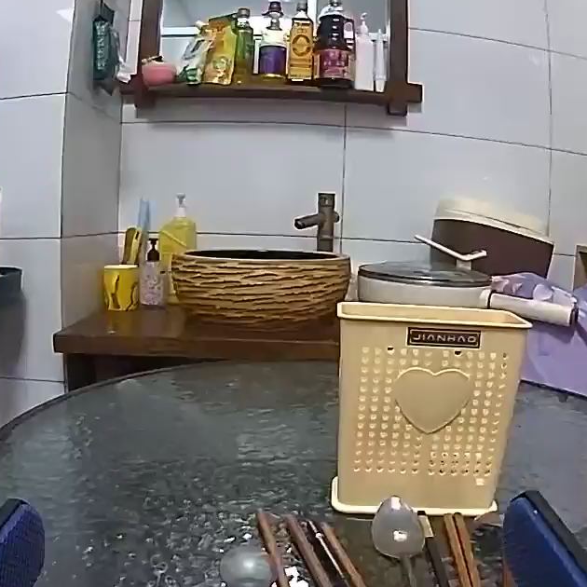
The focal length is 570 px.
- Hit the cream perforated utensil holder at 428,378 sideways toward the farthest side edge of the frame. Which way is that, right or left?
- left
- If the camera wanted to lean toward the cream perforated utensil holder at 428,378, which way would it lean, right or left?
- right
